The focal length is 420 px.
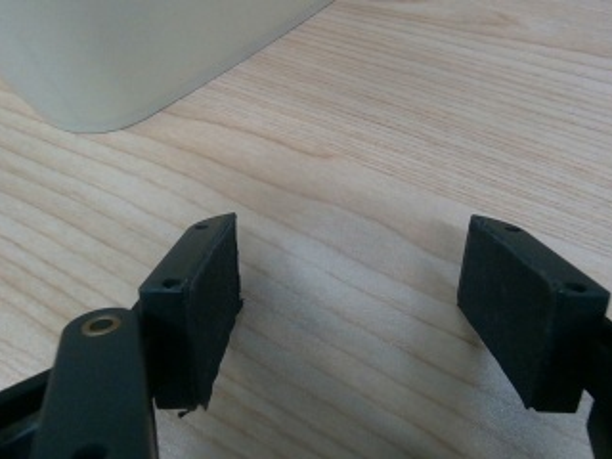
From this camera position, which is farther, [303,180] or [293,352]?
[303,180]

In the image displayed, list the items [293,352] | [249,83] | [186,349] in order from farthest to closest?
[249,83] → [293,352] → [186,349]

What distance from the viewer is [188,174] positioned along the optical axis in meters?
0.13

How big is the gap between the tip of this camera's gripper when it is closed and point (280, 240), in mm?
18

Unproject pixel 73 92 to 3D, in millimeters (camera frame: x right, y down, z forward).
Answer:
(-68, -40, 121)

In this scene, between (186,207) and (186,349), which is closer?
(186,349)

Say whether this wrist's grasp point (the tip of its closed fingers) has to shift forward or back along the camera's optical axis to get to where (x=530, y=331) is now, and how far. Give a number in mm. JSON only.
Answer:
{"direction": "back", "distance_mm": 42}

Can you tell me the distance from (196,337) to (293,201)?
0.205ft

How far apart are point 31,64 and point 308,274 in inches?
3.71

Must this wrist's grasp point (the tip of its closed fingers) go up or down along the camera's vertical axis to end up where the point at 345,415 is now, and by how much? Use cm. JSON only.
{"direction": "down", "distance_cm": 3.6}

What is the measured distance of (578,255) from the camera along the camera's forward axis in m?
0.11

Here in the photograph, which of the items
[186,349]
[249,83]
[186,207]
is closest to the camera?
[186,349]

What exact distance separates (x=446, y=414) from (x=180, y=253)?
0.07 meters

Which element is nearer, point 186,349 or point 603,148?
point 186,349

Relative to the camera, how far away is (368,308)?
106 mm

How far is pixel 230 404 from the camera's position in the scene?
95mm

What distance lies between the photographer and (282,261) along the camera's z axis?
0.372ft

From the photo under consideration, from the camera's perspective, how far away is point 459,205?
12.1 cm

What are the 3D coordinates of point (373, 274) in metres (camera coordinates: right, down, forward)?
(0.018, 0.012, 0.111)

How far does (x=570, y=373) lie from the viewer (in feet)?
0.22

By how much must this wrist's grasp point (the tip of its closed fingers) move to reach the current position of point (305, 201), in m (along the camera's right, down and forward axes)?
(-0.010, -0.015, 0.010)

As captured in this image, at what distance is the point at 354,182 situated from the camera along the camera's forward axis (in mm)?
126

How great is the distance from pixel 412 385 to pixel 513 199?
63mm

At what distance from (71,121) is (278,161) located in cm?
6.7

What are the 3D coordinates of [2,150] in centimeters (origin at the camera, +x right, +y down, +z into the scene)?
(-9.8, -2.6, 13.4)

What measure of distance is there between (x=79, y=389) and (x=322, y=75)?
5.06 inches

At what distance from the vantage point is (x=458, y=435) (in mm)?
91
